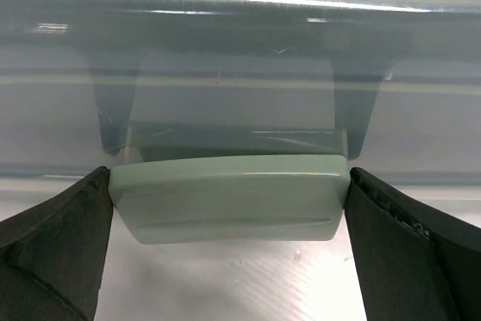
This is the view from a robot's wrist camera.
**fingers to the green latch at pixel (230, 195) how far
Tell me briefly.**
About 0.8 inches.

